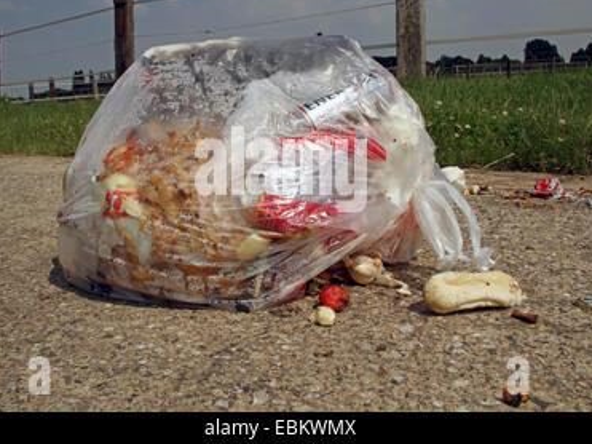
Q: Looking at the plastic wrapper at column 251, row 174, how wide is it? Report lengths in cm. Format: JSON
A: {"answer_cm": 45.2}
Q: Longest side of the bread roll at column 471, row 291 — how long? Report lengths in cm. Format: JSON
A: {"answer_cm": 11.4}
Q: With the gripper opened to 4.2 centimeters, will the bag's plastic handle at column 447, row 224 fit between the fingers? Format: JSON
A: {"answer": false}
